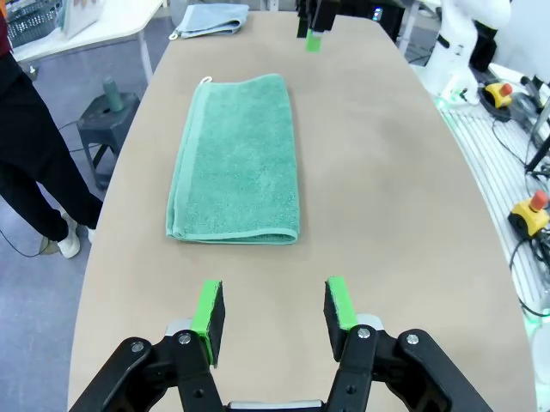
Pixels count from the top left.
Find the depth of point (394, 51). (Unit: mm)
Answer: 702 millimeters
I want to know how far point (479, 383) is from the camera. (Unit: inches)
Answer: 11.1 inches
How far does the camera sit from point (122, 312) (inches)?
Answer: 12.7 inches
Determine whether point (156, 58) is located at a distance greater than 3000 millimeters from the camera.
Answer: no
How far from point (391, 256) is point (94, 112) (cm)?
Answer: 140.0 centimeters
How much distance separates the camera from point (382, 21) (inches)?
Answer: 74.7 inches
